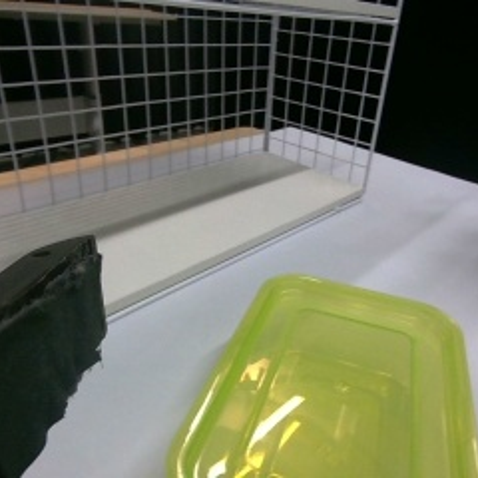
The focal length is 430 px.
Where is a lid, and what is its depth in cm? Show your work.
Position in the image: (331, 389)
Endpoints: (212, 376), (469, 376)
Span in pixels = 469 - 212 = 257 px
True span: about 14.9 cm
Distance = focal length * true span / span in pixels = 430 * 14.9 / 257 = 24.9 cm
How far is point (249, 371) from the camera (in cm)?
25.5
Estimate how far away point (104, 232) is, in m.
0.354
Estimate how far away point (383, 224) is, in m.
0.452
